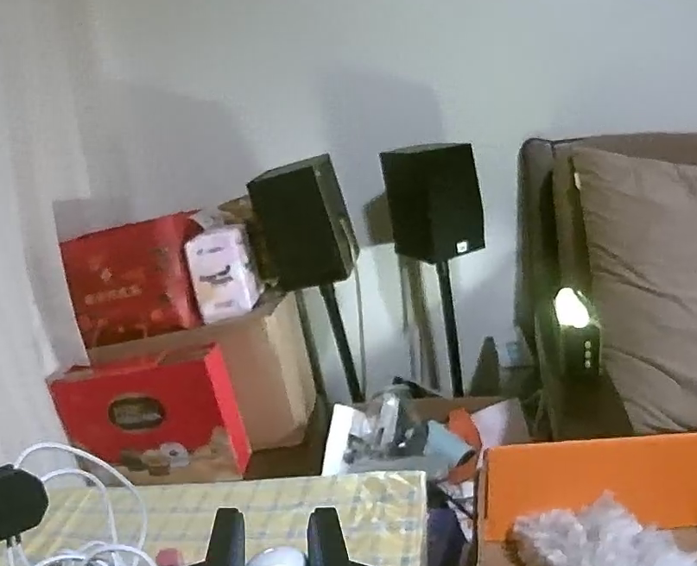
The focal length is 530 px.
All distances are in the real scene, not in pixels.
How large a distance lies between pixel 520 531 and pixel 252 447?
677 mm

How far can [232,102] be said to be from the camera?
1212 millimetres

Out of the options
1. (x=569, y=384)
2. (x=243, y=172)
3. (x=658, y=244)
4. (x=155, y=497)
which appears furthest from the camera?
(x=243, y=172)

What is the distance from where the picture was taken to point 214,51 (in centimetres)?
117.9

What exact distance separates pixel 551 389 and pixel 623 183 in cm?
45.1

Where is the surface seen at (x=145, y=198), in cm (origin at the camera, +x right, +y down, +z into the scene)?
(-51.1, -23.3, 129.2)

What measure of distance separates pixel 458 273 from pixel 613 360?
0.476m

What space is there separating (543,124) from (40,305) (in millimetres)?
1115

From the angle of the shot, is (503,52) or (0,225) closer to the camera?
(0,225)

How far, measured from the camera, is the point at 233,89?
47.41 inches

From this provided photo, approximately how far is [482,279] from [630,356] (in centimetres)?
46.8

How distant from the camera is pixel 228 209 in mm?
1101

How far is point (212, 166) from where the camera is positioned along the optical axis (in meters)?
1.260

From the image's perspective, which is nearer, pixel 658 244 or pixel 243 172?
pixel 658 244

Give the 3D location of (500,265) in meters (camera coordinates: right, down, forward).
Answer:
(0.359, -0.050, 1.226)

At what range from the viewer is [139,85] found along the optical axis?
1211 millimetres

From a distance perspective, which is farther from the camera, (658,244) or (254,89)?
(254,89)

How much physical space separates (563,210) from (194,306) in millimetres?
748

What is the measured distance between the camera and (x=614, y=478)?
1.256 ft

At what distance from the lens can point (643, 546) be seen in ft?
0.929

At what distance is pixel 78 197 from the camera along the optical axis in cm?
105.3

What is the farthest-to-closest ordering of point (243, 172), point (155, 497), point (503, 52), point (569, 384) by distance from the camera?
point (243, 172), point (503, 52), point (569, 384), point (155, 497)

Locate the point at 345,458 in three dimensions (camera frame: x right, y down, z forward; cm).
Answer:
(-0.2, 28.0, 81.9)
